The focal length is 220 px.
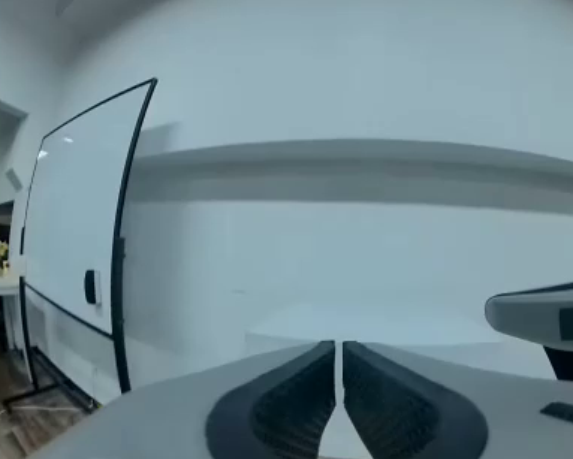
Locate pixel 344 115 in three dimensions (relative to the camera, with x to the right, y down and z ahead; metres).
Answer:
(0.172, -0.360, 0.649)

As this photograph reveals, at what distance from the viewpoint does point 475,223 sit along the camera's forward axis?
1.999 feet

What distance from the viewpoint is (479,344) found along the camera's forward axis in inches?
10.10

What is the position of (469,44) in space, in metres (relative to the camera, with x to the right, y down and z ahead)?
(0.650, -0.728, 0.534)

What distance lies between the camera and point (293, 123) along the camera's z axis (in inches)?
27.51

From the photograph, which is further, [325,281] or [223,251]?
[223,251]

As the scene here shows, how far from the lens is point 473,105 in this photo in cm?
51.9

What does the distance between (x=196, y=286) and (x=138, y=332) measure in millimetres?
468

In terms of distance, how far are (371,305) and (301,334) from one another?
16.39 inches

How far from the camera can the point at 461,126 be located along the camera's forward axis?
1.736ft

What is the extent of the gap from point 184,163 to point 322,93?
648 millimetres

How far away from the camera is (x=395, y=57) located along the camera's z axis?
620mm

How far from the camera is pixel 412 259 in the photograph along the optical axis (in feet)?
2.199

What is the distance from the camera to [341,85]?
66.6 cm

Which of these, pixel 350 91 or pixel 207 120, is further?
pixel 207 120

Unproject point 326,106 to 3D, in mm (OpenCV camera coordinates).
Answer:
(118, -399, 672)

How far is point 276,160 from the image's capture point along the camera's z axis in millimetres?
866

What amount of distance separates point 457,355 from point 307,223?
61.2cm

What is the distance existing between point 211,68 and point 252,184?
552mm

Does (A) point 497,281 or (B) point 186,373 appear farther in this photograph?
(B) point 186,373

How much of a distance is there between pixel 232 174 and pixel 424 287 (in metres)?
0.840
